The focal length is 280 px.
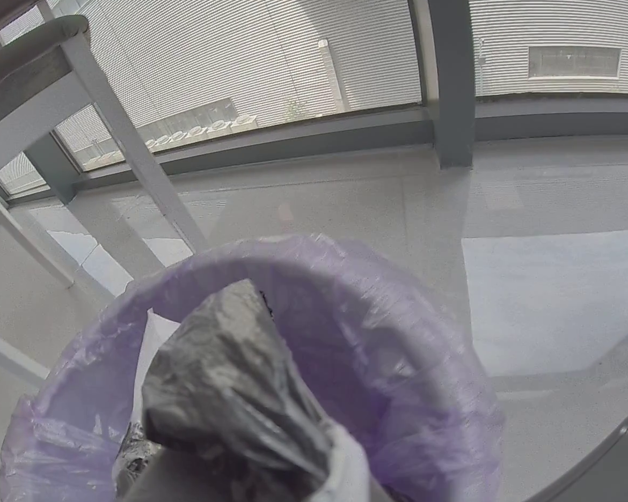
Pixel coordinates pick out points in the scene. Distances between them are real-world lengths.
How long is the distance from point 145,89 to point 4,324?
2.767 feet

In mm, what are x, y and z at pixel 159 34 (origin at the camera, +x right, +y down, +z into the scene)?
(-369, -543, 491)

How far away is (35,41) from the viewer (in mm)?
116

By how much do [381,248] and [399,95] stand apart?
1.211 feet

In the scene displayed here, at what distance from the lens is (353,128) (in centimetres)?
57.6

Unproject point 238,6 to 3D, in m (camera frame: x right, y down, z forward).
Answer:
(-0.138, -0.524, 0.443)

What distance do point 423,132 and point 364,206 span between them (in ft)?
0.724

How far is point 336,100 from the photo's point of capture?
23.66 inches

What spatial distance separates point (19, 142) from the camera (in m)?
0.153

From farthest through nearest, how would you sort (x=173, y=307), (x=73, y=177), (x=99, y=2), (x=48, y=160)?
(x=73, y=177) > (x=48, y=160) > (x=99, y=2) > (x=173, y=307)

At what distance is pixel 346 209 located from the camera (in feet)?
1.676

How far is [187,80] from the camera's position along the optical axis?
0.597 meters

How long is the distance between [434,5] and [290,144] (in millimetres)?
420

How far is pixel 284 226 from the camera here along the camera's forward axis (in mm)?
522

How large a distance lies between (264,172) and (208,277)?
54.5 cm

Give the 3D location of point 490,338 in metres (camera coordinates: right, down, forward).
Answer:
(0.212, 0.107, 0.313)

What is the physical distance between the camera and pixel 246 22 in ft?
1.548

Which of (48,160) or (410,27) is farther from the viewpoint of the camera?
(48,160)

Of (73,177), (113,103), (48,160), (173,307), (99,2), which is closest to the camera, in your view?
(173,307)

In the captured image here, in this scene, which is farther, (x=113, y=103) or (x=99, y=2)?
(x=99, y=2)

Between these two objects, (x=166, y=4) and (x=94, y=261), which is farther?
(x=94, y=261)

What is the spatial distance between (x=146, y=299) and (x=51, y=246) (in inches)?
38.36

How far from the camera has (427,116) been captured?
533mm
